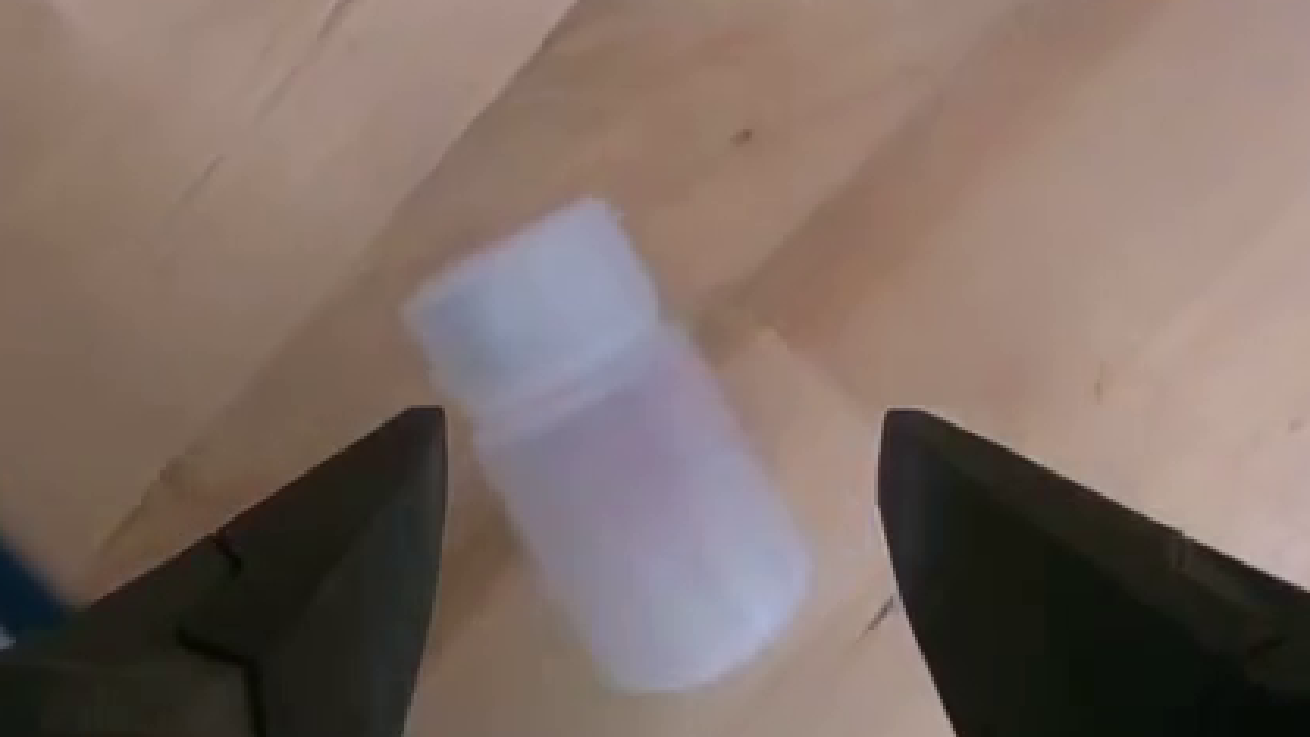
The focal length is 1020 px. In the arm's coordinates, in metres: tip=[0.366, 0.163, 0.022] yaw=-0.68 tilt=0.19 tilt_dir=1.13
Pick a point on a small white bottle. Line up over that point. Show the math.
Small white bottle: pixel (609, 484)
Spot straight below the gripper: (673, 374)
Gap right in the image ≈ -0.008 m
Gap up in the image ≈ -0.016 m
Image right, in the arm's axes = (cos(yaw), sin(yaw)) = (cos(-0.68), sin(-0.68)) = (0.778, -0.629)
Image up, in the arm's axes = (-sin(yaw), cos(yaw)) = (0.629, 0.778)
Move = gap right × image right + gap up × image up = -0.008 × (0.778, -0.629) + (-0.016) × (0.629, 0.778) = (-0.016, -0.007) m
Goal = tip + move = (0.366, 0.163) + (-0.016, -0.007) = (0.350, 0.156) m
Distance to move = √((-0.016)² + (-0.007)²) = 0.017 m
Lined up before the move (within 0.02 m)? 0.017 < 0.02, so yes
